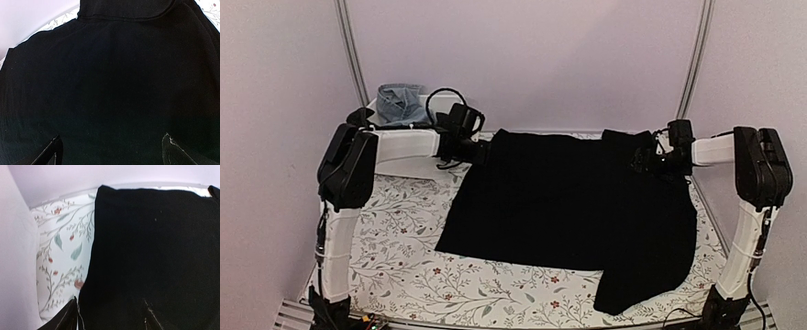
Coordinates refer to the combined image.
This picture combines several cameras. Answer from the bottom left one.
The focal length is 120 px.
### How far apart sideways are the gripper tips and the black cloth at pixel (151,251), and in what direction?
6.9 centimetres right

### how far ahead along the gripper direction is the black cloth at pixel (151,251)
9.9 centimetres

